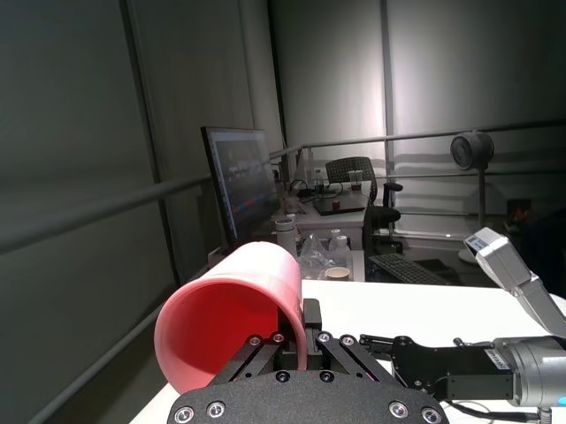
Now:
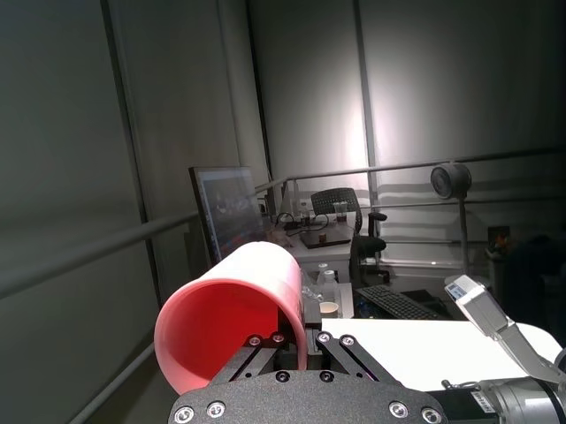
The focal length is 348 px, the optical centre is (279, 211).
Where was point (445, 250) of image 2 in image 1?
[461, 222]
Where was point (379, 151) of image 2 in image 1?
[398, 119]
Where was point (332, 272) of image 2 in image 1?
[344, 237]
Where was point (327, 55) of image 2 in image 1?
[347, 15]
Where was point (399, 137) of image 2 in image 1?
[419, 104]
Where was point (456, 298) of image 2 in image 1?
[477, 250]
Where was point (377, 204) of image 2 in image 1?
[393, 174]
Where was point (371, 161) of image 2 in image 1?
[389, 129]
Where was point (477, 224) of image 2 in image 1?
[496, 197]
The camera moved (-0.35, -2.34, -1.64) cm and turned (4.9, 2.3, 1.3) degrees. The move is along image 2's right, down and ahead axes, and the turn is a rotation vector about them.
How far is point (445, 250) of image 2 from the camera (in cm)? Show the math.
Same point in image 1: (461, 222)
Lens distortion: small
With the camera's turn undone = (461, 222) rotated by (-4.9, -2.3, -1.3) degrees = (445, 247)
Shift in y = 247 - 250 = -3 px, too small to triangulate
Estimated depth ≈ 315.3 cm
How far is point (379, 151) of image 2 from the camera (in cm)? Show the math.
Same point in image 1: (398, 119)
Lens distortion: small
With the camera's turn undone = (398, 119) rotated by (-4.9, -2.3, -1.3) degrees = (379, 149)
Shift in y = 149 - 151 = -2 px, too small to triangulate
Estimated depth ≈ 315.2 cm
